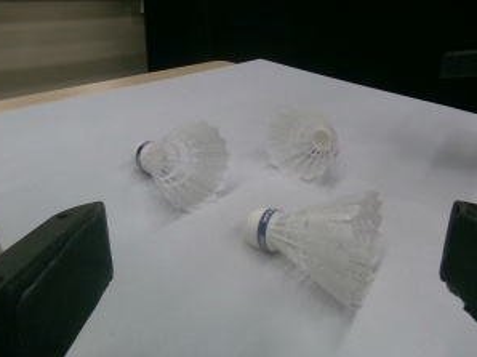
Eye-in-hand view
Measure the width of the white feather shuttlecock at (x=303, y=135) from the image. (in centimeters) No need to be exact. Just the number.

7

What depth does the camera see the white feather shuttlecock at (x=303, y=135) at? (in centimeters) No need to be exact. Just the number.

33

